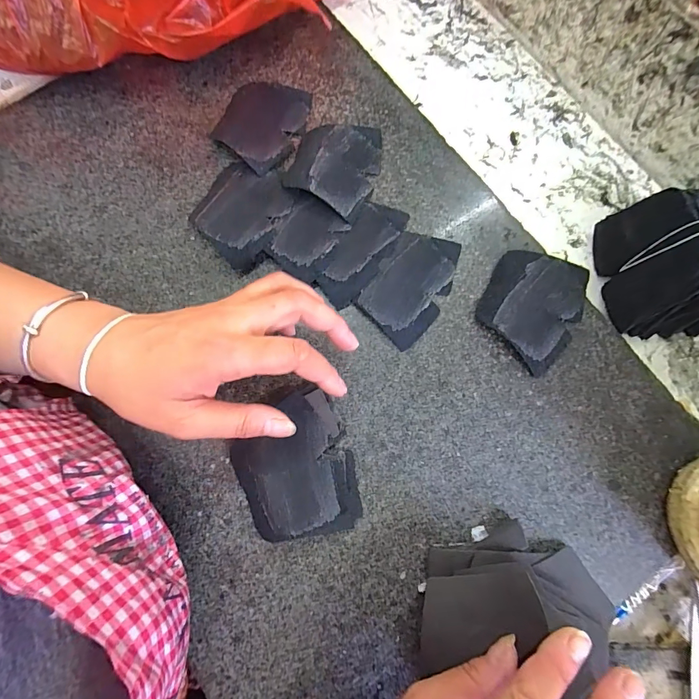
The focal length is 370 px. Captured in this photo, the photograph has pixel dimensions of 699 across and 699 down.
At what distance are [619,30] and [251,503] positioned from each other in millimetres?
489

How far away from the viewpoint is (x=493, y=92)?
0.38m

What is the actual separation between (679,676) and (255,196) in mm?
477

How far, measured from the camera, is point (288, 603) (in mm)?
261

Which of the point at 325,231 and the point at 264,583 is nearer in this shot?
the point at 264,583

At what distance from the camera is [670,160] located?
339 millimetres

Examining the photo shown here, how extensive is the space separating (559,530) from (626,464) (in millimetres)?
72

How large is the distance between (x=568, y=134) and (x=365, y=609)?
1.500 ft

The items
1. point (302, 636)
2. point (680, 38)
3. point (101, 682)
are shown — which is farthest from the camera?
point (680, 38)

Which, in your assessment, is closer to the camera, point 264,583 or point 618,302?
point 264,583

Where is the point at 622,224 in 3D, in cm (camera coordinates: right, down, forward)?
(22.6, -10.4, 30.9)

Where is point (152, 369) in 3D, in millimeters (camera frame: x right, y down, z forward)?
(-108, 11, 204)

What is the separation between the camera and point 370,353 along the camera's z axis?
11.79 inches

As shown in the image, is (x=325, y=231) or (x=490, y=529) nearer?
(x=490, y=529)

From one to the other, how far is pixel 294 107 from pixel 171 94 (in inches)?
4.70

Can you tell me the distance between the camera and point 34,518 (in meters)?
0.17

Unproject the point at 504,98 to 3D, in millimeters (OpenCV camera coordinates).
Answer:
(156, -254, 377)

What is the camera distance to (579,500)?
27.6 cm

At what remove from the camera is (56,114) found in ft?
1.14

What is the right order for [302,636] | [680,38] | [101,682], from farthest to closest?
[680,38] > [302,636] > [101,682]

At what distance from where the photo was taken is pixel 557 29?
35.8cm

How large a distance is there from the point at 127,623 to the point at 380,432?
0.598ft

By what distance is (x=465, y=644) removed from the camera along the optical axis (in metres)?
0.23
